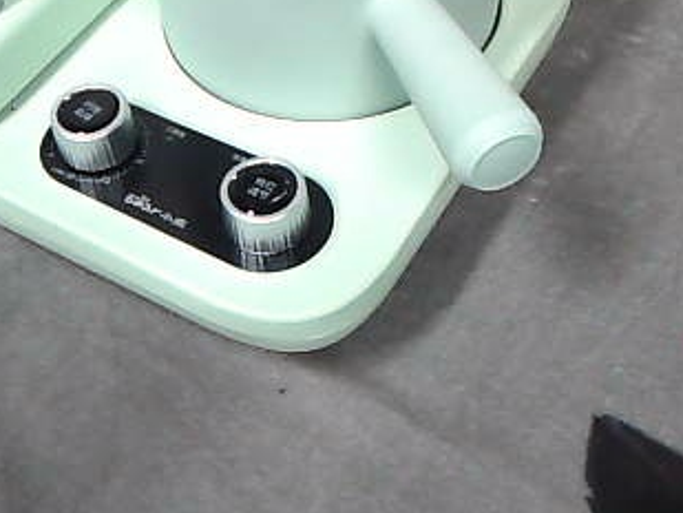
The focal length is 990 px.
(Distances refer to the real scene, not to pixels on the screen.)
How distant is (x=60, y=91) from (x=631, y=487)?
0.366 meters

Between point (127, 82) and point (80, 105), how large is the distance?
0.041 m

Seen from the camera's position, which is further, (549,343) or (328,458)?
(549,343)

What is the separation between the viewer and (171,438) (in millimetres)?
392

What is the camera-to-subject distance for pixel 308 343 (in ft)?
1.223

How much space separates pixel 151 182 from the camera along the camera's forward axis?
0.397 meters

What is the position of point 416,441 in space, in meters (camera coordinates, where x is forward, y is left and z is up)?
(0.390, -0.028, -0.070)

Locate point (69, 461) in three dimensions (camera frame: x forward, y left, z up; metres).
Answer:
(0.386, 0.107, -0.081)

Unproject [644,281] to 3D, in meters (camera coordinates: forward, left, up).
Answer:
(0.430, -0.123, -0.010)

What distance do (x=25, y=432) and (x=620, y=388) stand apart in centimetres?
23.4

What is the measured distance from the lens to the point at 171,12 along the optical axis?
409 millimetres

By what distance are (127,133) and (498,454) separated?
0.625 feet

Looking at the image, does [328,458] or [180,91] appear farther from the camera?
[180,91]

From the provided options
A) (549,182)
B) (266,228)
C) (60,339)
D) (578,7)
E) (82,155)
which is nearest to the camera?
(266,228)

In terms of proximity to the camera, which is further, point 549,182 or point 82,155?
point 549,182

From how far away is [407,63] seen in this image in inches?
13.81

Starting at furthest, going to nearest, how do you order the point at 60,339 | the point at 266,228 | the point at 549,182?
the point at 549,182, the point at 60,339, the point at 266,228

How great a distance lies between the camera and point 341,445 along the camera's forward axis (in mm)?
389

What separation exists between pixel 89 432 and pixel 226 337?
68 millimetres

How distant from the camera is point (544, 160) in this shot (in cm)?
47.0

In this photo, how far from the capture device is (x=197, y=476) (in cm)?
38.2

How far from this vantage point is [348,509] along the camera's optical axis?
37.5 centimetres

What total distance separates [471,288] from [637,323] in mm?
65
